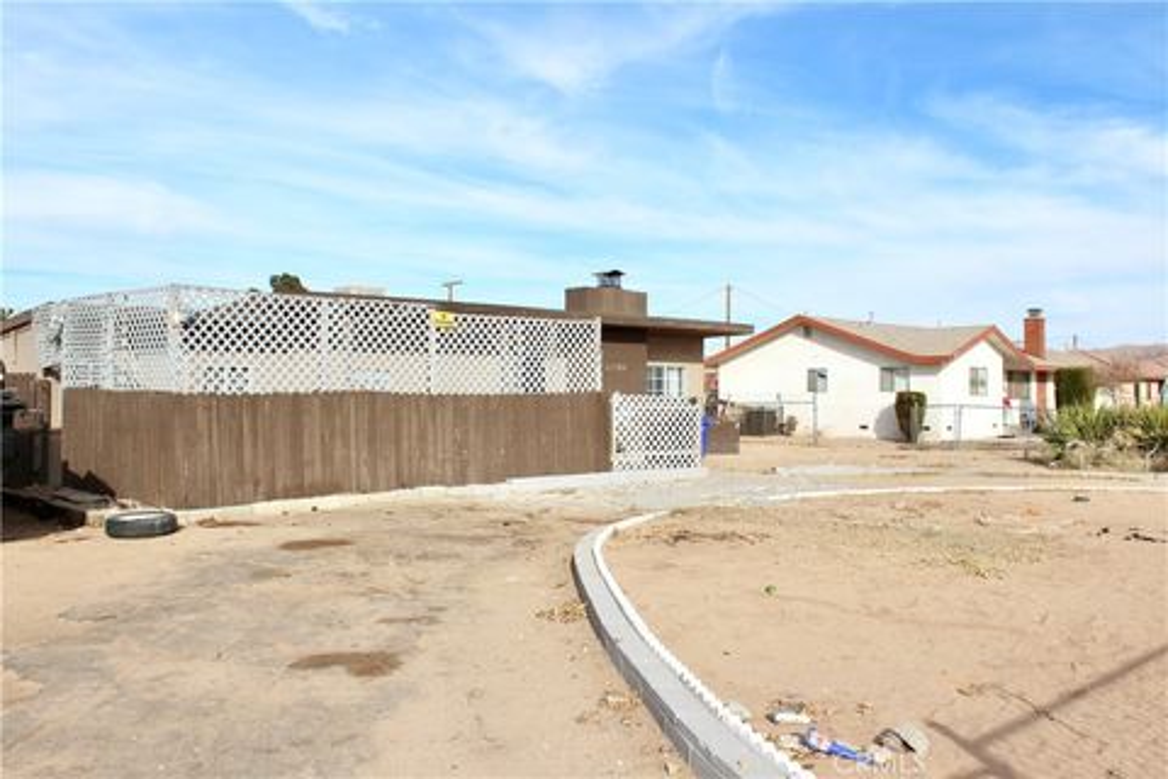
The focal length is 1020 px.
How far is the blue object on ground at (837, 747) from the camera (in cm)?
440.6
